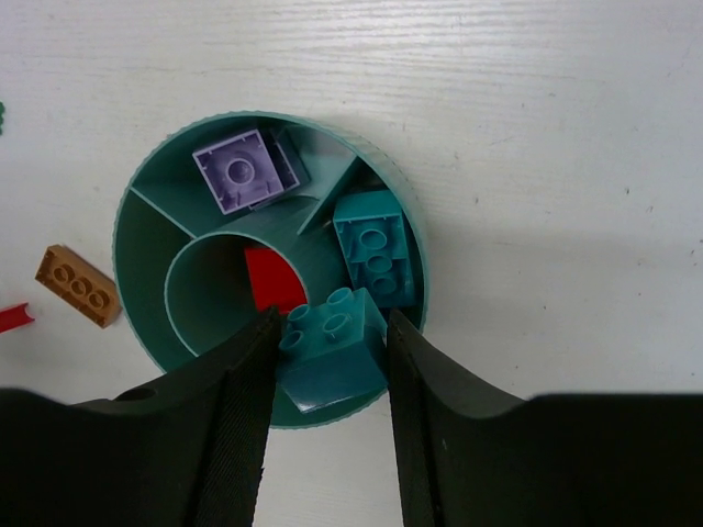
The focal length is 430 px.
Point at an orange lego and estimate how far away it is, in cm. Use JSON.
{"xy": [64, 273], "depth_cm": 32.0}
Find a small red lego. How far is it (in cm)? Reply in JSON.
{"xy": [277, 286], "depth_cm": 20.2}
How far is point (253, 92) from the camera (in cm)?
26.1
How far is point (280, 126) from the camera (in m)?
0.227
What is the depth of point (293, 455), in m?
0.339
